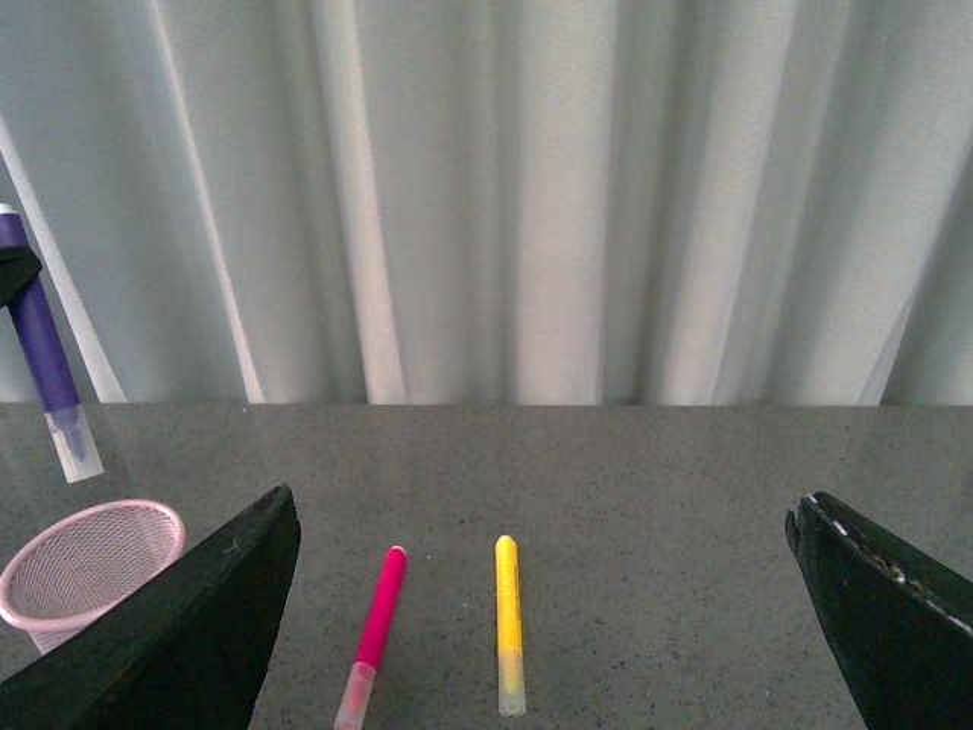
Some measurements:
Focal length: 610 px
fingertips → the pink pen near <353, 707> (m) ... 0.320
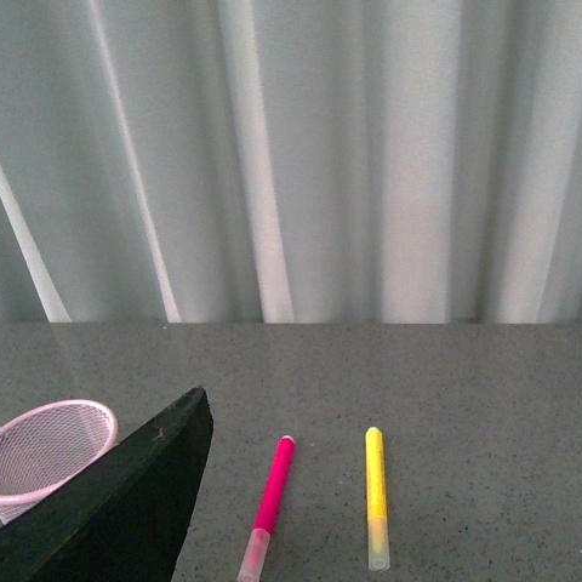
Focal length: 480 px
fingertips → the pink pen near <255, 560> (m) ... 0.321
